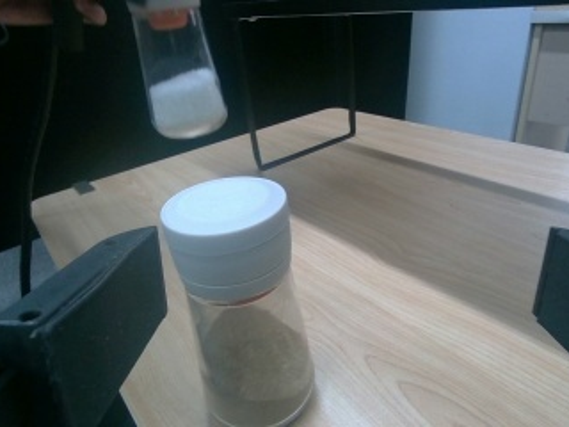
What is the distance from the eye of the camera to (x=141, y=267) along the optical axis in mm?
84

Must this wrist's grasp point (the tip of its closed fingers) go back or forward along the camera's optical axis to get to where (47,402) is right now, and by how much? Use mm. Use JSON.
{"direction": "back", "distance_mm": 52}

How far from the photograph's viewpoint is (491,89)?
1621 millimetres

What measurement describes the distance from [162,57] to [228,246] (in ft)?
0.756

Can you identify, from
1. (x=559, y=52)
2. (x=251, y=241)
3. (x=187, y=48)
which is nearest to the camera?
(x=251, y=241)

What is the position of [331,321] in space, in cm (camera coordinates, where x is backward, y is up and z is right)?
(-33.0, -9.2, 4.1)

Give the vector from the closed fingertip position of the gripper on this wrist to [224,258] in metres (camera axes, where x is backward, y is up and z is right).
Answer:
(-0.090, -0.017, -0.048)

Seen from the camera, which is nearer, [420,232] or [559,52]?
[420,232]

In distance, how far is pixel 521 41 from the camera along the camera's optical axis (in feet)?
4.807

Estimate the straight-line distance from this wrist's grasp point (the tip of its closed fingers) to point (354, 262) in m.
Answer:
0.303

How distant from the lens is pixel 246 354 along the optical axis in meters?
0.229

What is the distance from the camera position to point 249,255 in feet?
0.669

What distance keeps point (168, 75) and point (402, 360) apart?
12.24 inches

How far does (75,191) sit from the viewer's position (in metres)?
0.692

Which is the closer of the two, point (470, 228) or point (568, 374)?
point (568, 374)

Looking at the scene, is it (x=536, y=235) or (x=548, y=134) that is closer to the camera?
(x=536, y=235)

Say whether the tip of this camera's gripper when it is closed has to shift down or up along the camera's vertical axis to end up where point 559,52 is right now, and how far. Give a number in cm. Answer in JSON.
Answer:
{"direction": "up", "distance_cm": 62.3}

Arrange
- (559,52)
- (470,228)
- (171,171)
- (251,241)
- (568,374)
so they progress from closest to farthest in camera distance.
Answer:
(251,241) → (568,374) → (470,228) → (171,171) → (559,52)

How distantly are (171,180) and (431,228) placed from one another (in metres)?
0.453

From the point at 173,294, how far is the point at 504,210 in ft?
1.335

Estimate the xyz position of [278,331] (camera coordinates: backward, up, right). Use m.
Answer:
(-0.234, -0.071, -0.003)

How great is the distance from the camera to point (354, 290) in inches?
14.28

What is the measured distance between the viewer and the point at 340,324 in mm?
324

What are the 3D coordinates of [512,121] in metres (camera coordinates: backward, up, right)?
(-1.599, 0.398, 0.993)

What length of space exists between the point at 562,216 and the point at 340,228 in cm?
27.2

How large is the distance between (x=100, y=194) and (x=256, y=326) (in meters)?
0.532

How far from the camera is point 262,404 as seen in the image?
0.790 feet
